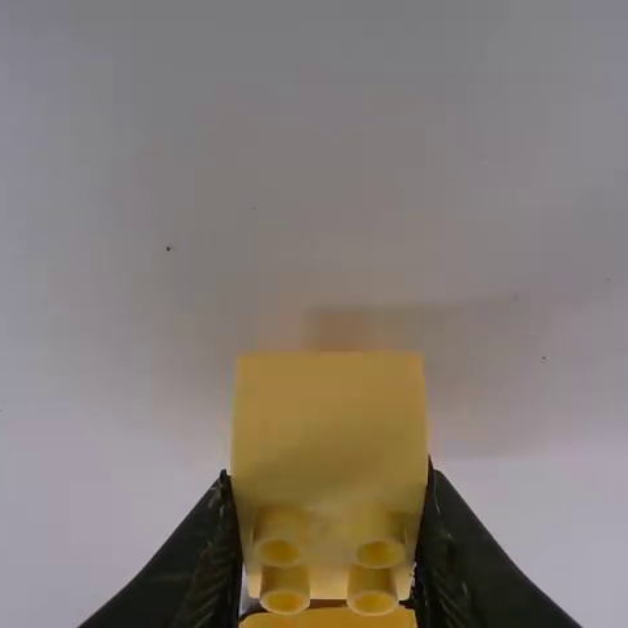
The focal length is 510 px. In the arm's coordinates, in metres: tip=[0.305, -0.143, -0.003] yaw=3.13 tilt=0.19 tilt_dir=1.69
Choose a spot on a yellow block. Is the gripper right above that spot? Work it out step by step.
Yellow block: at (330, 432)
Where the gripper would land: (313, 504)
Gap right in the picture ≈ 0.003 m
Gap up in the picture ≈ 0.019 m
Picture right, in the arm's axes = (cos(yaw), sin(yaw)) = (cos(3.13), sin(3.13)) = (-1.000, 0.012)
Picture up, in the arm's axes = (-sin(yaw), cos(yaw)) = (-0.012, -1.000)
Move = gap right × picture right + gap up × picture up = 0.003 × (-1.000, 0.012) + 0.019 × (-0.012, -1.000) = (-0.003, -0.019) m
Target = tip + move = (0.305, -0.143) + (-0.003, -0.019) = (0.302, -0.162) m
Distance to move = √((-0.003)² + (-0.019)²) = 0.019 m
Lined up (within 0.02 m)? 0.019 < 0.02, so yes
